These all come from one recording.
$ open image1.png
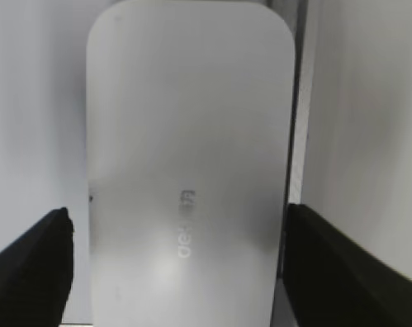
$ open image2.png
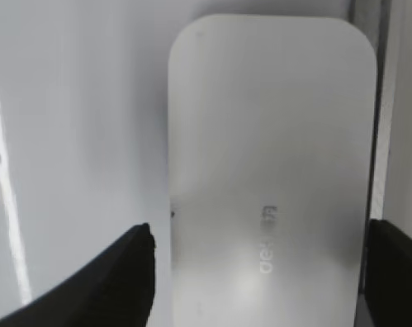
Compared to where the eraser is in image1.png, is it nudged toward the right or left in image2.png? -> right
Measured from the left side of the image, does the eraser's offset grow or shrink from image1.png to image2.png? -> grow
